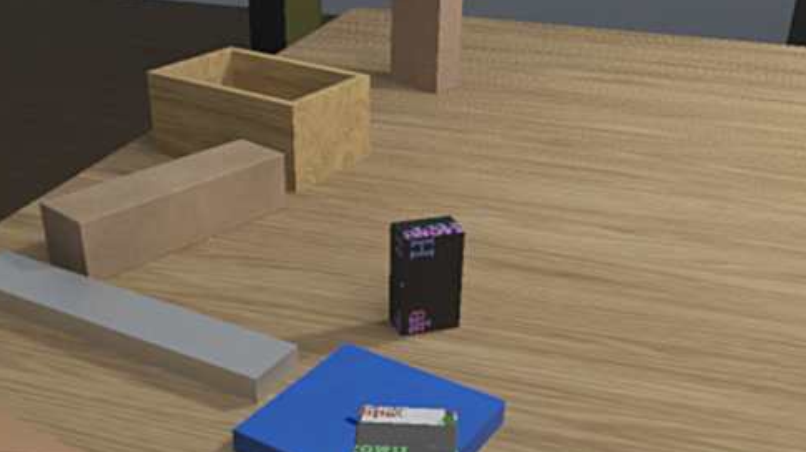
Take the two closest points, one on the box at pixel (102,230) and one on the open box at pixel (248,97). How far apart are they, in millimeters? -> 19
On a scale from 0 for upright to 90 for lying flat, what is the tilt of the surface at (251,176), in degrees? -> 0
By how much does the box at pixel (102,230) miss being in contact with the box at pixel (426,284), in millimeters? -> 152
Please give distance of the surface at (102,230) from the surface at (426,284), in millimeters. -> 194
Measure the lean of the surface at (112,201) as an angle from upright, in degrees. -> 89
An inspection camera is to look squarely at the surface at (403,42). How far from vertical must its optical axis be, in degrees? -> 90
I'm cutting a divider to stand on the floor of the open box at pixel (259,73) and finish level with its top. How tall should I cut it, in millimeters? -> 58
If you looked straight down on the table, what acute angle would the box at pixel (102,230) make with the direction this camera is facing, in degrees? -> 40
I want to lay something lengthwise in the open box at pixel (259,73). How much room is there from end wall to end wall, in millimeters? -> 127
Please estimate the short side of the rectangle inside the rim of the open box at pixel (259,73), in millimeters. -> 81
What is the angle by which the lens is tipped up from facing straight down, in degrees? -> 65
